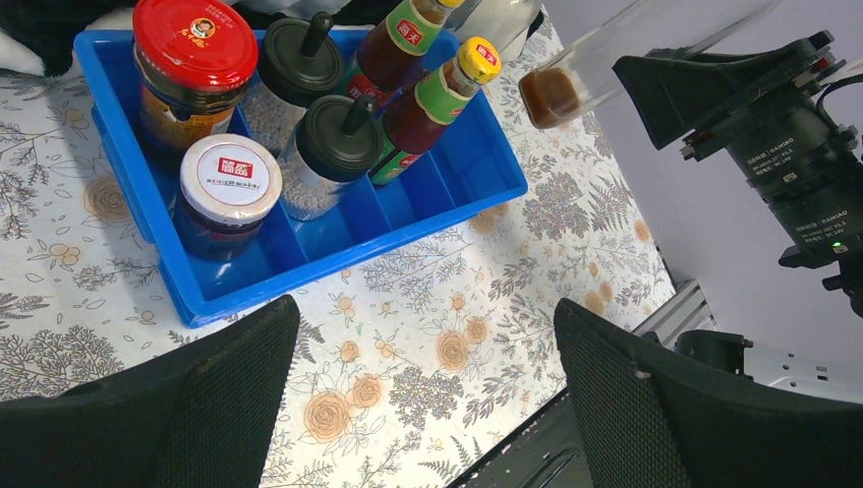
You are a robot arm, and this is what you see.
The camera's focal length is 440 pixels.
Question: Give me the range from the camera to the blue tray seen at (465, 178). (in centimetres) A rough figure will do.
Answer: 52 centimeters.

Question: Give me the range from the camera to the red-lidded jar seen at (195, 45). (in centimetres) A rough figure will do.
Answer: 25 centimeters.

Question: Give me the range from the camera to the white-lidded jar seen at (229, 193). (in centimetres) A rough figure will do.
Answer: 28 centimeters.

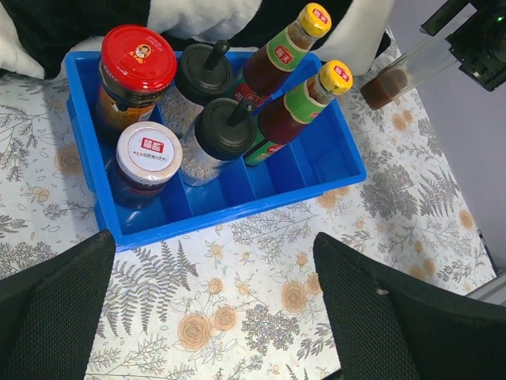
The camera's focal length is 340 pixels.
Question: Give me the range from the camera to the yellow-capped sauce bottle seen at (270, 65). (in centimetres) A rough figure will do.
Answer: 38 centimeters.

Question: Give me the range from the camera to the white-lidded jar seen at (149, 153). (in centimetres) A rough figure will do.
Answer: 32 centimeters.

Question: Give me the range from the camera to the blue tray seen at (317, 165). (in centimetres) A rough figure will do.
Answer: 52 centimeters.

